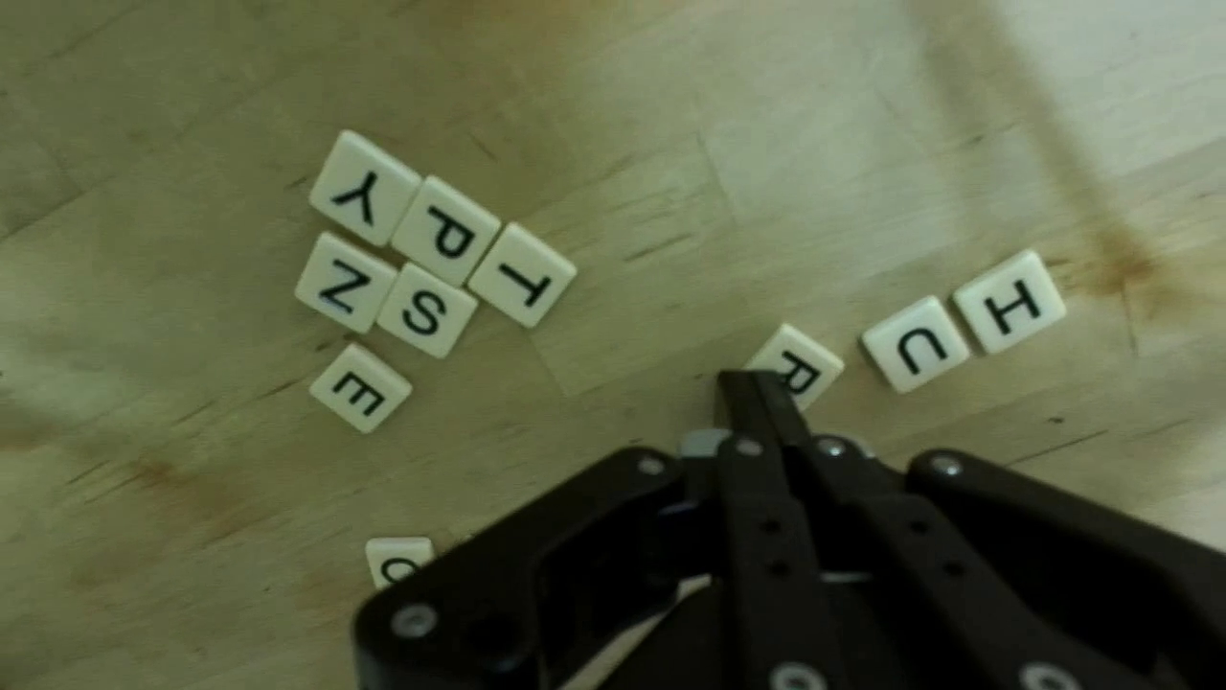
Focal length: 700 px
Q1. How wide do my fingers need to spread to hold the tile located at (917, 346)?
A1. 19 millimeters

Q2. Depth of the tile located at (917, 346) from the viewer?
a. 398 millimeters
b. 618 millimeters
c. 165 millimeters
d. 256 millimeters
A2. c. 165 millimeters

